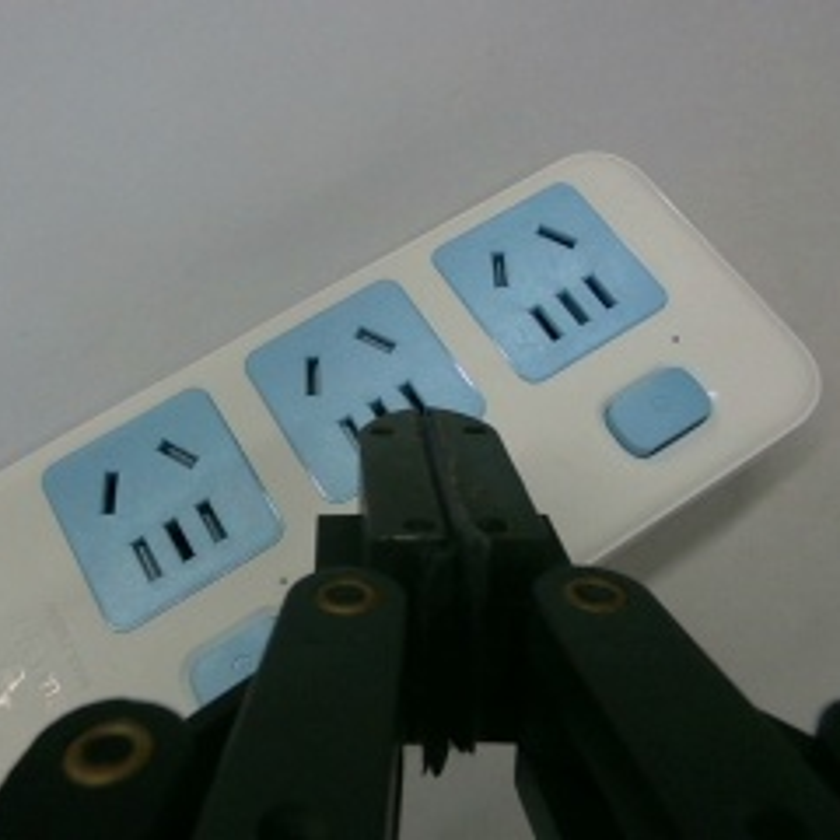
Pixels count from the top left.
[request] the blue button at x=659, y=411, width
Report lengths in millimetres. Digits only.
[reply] 13
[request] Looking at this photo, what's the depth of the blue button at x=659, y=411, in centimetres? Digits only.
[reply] 13.6
